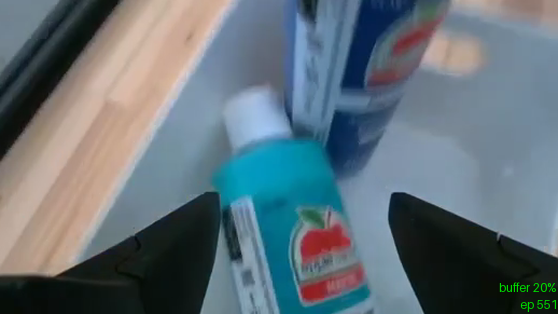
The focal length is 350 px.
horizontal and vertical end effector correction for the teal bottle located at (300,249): left by 0.002 metres / down by 0.014 metres
